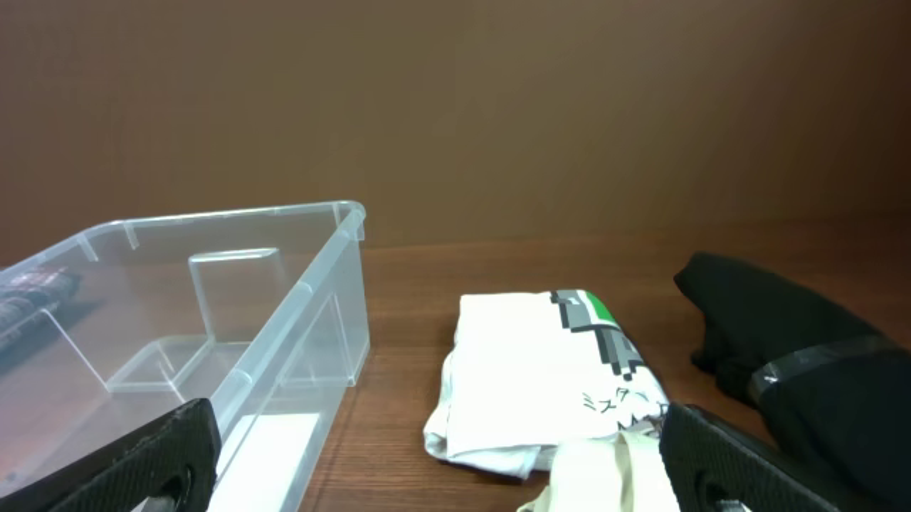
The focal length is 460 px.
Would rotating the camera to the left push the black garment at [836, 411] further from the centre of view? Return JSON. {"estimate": "yes"}
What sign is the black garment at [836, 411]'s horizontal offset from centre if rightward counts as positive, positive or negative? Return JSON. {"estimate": "positive"}
